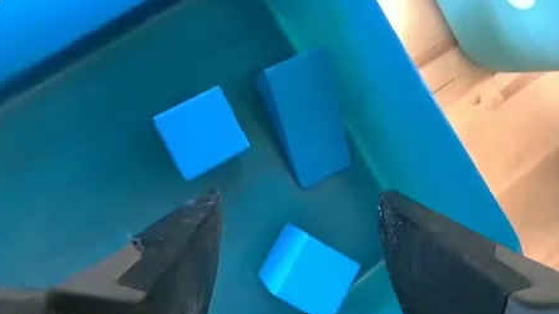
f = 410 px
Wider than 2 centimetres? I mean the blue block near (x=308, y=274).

Yes.

